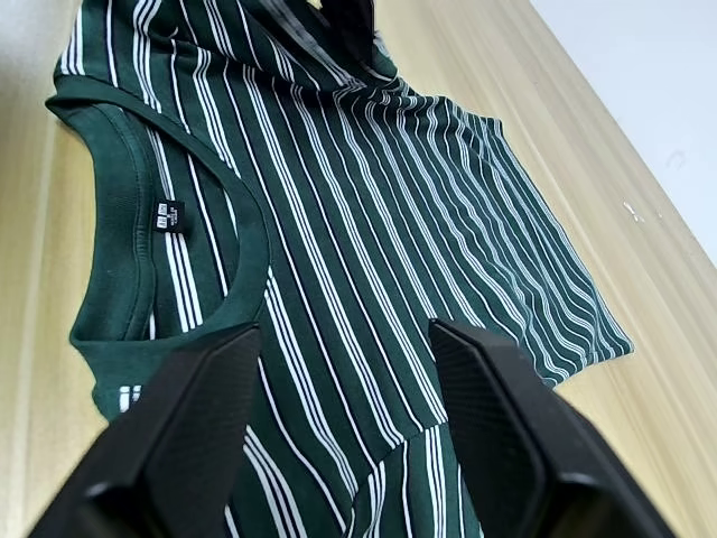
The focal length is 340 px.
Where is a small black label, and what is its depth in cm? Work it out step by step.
Pixel: (170, 210)
Opposite edges: (169, 201), (169, 232)
Size in the image = 232 - 201 = 31 px
Physical size: about 1.5 cm
Distance from the camera = focal length * physical size / size in the image = 340 * 1.5 / 31 = 16.5 cm
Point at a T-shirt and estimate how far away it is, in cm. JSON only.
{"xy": [360, 210], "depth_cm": 22.8}
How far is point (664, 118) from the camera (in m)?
0.601
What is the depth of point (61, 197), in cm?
14.5
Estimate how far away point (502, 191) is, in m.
0.331
